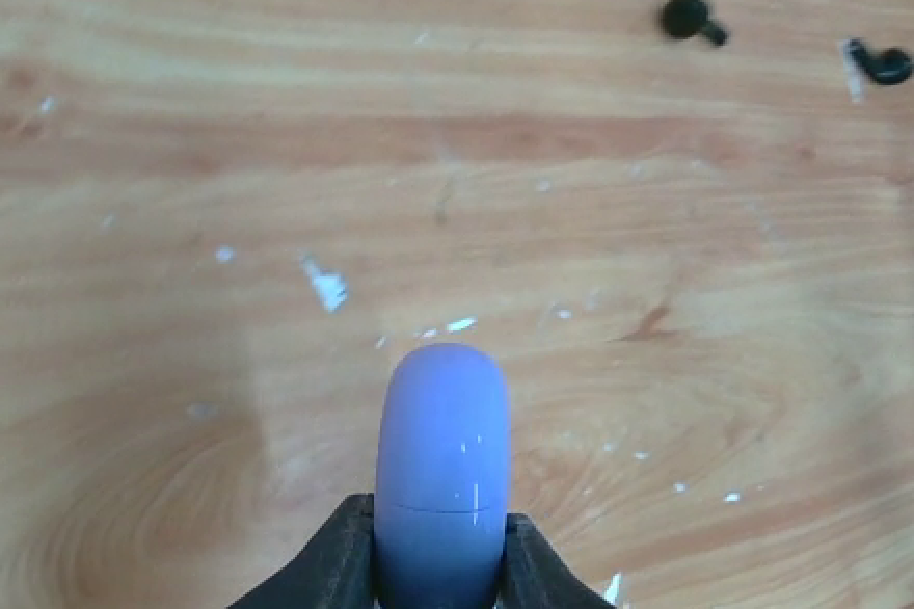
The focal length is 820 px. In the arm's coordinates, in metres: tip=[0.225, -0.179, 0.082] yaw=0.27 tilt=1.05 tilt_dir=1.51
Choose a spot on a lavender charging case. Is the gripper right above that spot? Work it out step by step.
Lavender charging case: at (443, 443)
Going straight down, the gripper lands at: (303, 514)
Error right in the image ≈ -0.014 m, after correcting for the viewing angle (in raw pixels, the point is right of the landing spot)
Error up in the image ≈ 0.013 m
Image right, in the arm's axes = (cos(yaw), sin(yaw)) = (cos(0.27), sin(0.27)) = (0.964, 0.267)
Image up, in the arm's axes = (-sin(yaw), cos(yaw)) = (-0.267, 0.964)
Move = error right · image right + error up · image up = -0.014 · (0.964, 0.267) + 0.013 · (-0.267, 0.964) = (-0.017, 0.009) m
New position = tip + move = (0.225, -0.179) + (-0.017, 0.009) = (0.208, -0.170) m
Length of the move = √((-0.017)² + 0.009²) = 0.019 m
Lined up (within 0.02 m)? 0.019 < 0.02, so yes
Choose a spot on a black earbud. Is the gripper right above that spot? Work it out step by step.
Black earbud: at (892, 65)
Going straight down, the gripper lands at: (303, 514)
Error right in the image ≈ 0.244 m
Error up in the image ≈ 0.188 m
Image right, in the arm's axes = (cos(yaw), sin(yaw)) = (cos(0.27), sin(0.27)) = (0.964, 0.267)
Image up, in the arm's axes = (-sin(yaw), cos(yaw)) = (-0.267, 0.964)
Move = error right · image right + error up · image up = 0.244 · (0.964, 0.267) + 0.188 · (-0.267, 0.964) = (0.185, 0.246) m
New position = tip + move = (0.225, -0.179) + (0.185, 0.246) = (0.410, 0.067) m
Length of the move = √(0.185² + 0.246²) = 0.308 m
Lined up (within 0.02 m)? 0.308 ≥ 0.02, so no
